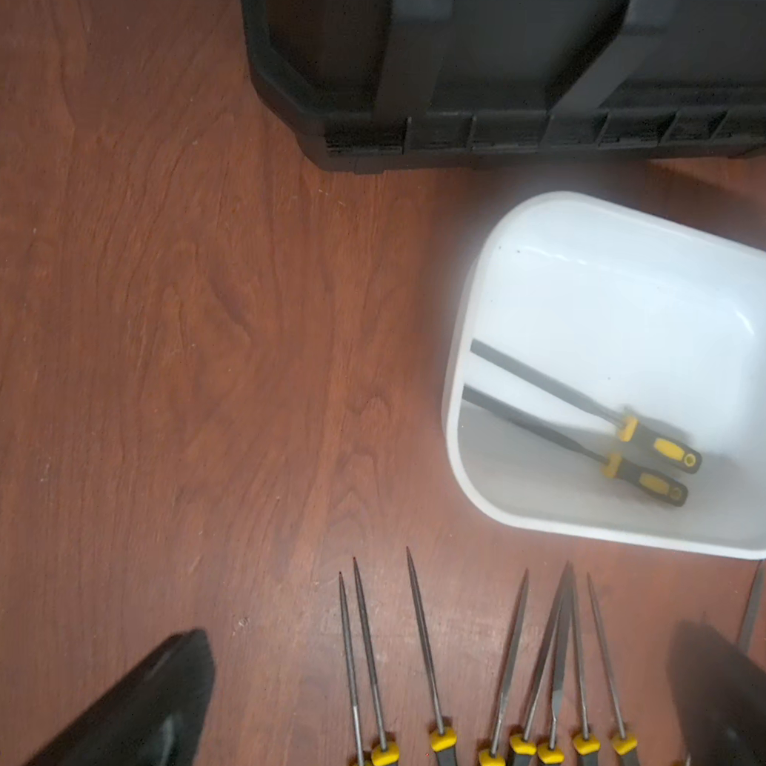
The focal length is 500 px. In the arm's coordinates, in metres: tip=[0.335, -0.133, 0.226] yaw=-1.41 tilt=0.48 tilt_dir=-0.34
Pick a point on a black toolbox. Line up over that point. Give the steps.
Black toolbox: at (374, 55)
Where the gripper would land: (359, 434)
Gap right in the image ≈ -0.004 m
Gap up in the image ≈ 0.140 m
Image right, in the arm's axes = (cos(yaw), sin(yaw)) = (cos(-1.41), sin(-1.41)) = (0.160, -0.987)
Image up, in the arm's axes = (-sin(yaw), cos(yaw)) = (0.987, 0.160)
Move = gap right × image right + gap up × image up = -0.004 × (0.160, -0.987) + 0.140 × (0.987, 0.160) = (0.138, 0.026) m
Goal = tip + move = (0.335, -0.133) + (0.138, 0.026) = (0.473, -0.107) m
Length of the move = √(0.138² + 0.026²) = 0.140 m
Lined up already (within 0.02 m)? 0.140 ≥ 0.02, so no
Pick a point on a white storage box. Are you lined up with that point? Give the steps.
White storage box: at (700, 333)
Where the gripper would land: (359, 434)
Gap right in the image ≈ 0.236 m
Gap up in the image ≈ 0.056 m
Image right, in the arm's axes = (cos(yaw), sin(yaw)) = (cos(-1.41), sin(-1.41)) = (0.160, -0.987)
Image up, in the arm's axes = (-sin(yaw), cos(yaw)) = (0.987, 0.160)
Move = gap right × image right + gap up × image up = 0.236 × (0.160, -0.987) + 0.056 × (0.987, 0.160) = (0.093, -0.224) m
Goal = tip + move = (0.335, -0.133) + (0.093, -0.224) = (0.428, -0.357) m
Length of the move = √(0.093² + (-0.224)²) = 0.243 m
Lined up (within 0.02 m)? 0.243 ≥ 0.02, so no
